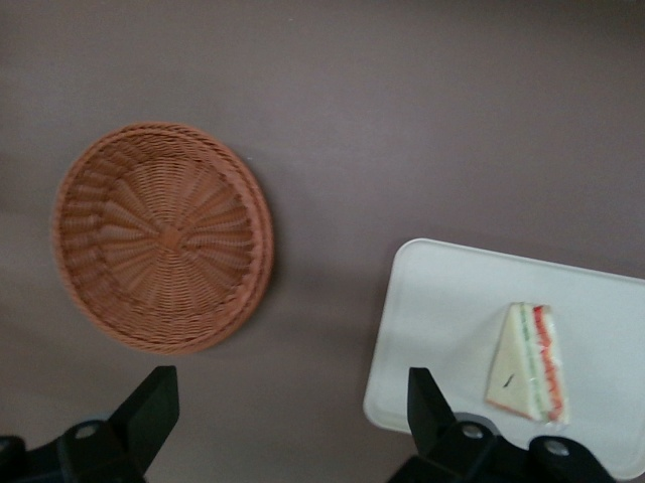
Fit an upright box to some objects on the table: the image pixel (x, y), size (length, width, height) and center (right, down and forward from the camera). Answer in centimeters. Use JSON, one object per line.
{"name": "brown wicker basket", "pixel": [163, 236], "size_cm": [28.2, 27.9, 5.8], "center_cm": [-20.0, -0.2, 51.3]}

